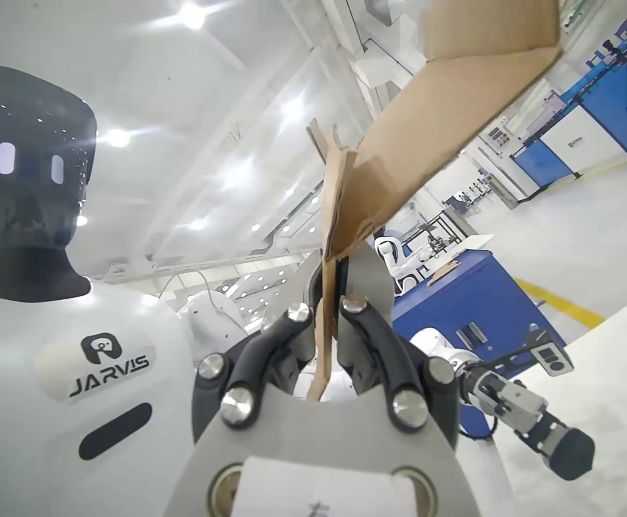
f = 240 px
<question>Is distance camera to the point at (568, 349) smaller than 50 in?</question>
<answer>yes</answer>
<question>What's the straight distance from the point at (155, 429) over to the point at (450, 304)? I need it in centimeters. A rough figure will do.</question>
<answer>approx 118 cm</answer>
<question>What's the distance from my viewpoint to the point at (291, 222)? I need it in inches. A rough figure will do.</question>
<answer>It's about 251 in away.</answer>
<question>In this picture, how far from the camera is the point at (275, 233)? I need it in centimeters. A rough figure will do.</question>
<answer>Estimated at 645 cm.</answer>
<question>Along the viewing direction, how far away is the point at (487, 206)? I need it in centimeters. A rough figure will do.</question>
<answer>Approximately 519 cm.</answer>
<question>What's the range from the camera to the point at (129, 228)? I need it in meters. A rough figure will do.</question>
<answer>I'd say 3.78 m.</answer>
